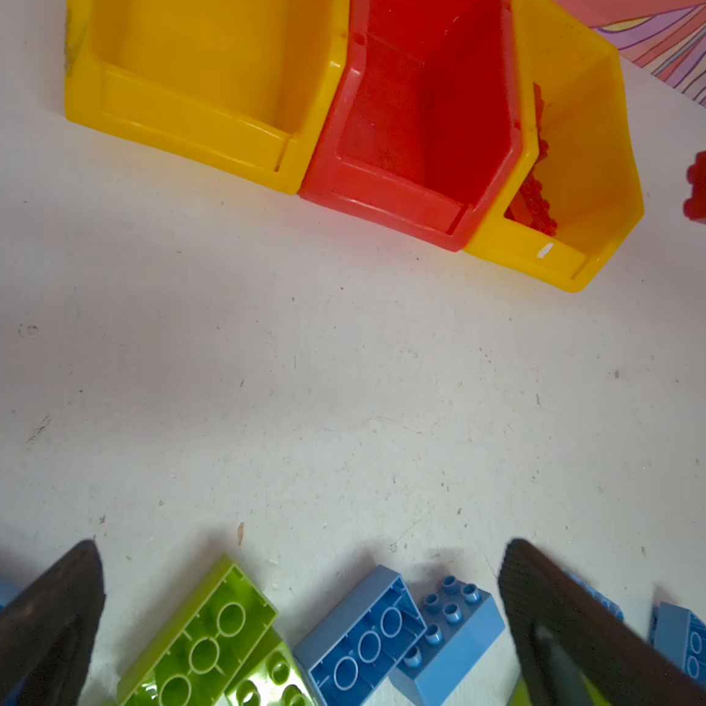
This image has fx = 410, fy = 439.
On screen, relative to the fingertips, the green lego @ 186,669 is lower.
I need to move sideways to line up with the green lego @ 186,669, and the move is 4.8 cm left.
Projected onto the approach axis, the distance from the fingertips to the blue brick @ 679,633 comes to 11.5 cm.
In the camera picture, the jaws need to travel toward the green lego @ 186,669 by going down.
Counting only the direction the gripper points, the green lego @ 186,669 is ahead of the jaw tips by 3.6 cm.
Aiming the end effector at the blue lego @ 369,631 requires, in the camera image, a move down.
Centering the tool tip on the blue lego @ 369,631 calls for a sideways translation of 3.6 cm right.
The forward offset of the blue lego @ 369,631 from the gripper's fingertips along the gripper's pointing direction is 6.1 cm.
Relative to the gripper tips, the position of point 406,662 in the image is lower.
